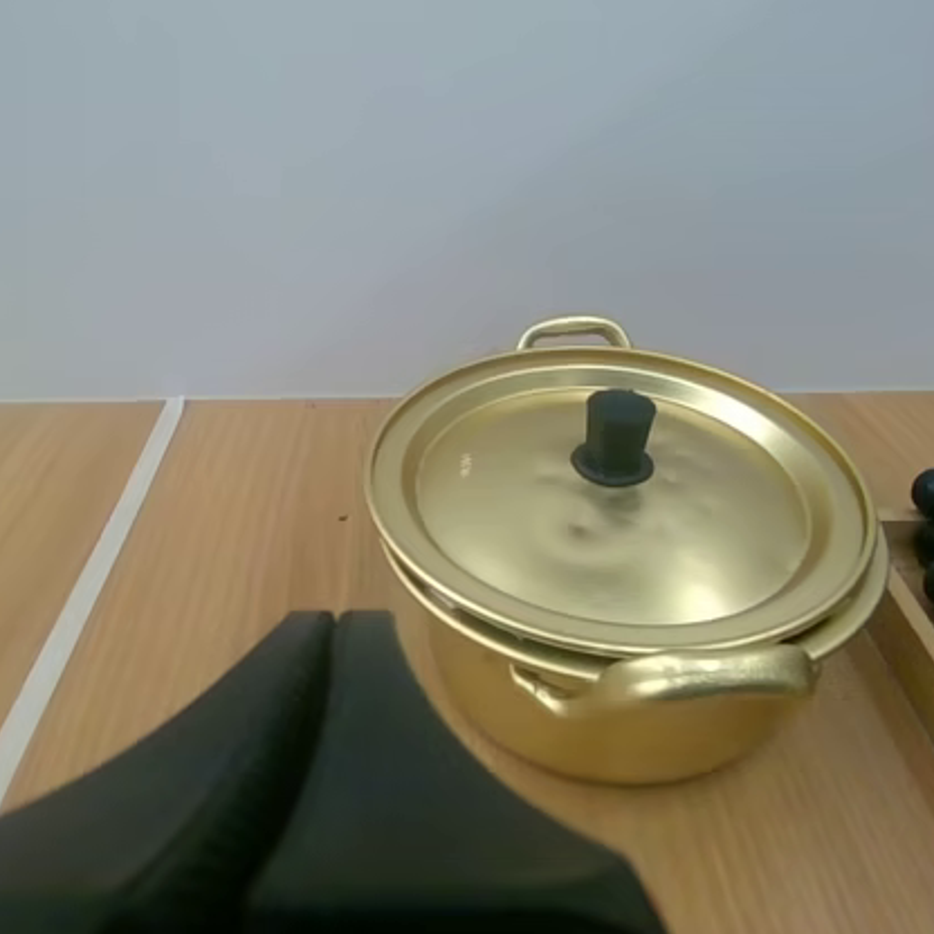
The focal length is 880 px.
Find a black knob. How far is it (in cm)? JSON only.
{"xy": [616, 436], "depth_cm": 28.4}
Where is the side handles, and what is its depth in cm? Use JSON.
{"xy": [697, 679], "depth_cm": 20.1}
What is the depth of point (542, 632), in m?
0.238
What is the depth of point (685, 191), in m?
0.449
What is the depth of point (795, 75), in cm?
41.8
